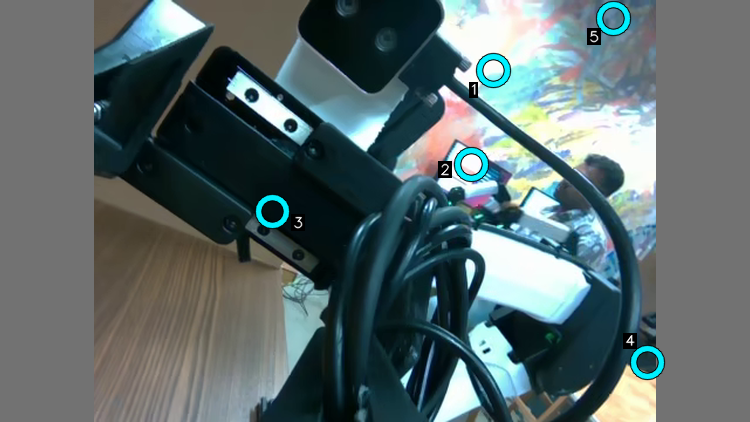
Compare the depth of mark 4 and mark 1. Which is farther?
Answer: mark 4
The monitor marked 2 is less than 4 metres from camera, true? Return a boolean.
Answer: true
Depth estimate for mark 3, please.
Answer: 0.16 metres
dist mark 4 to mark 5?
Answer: 2.56 metres
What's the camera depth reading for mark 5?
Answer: 2.60 metres
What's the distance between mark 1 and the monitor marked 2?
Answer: 0.63 metres
